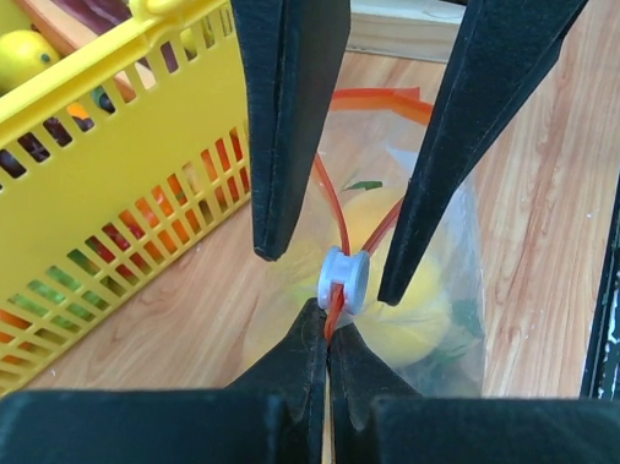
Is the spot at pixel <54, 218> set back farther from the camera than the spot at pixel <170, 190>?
no
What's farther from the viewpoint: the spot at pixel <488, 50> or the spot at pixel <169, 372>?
the spot at pixel <169, 372>
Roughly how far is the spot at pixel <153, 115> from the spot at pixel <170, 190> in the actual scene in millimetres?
73 mm
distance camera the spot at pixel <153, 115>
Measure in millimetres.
324 mm
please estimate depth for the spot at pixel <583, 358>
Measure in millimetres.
363 mm
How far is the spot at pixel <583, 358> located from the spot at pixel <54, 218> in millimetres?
400 mm
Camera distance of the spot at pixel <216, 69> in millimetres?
338 mm
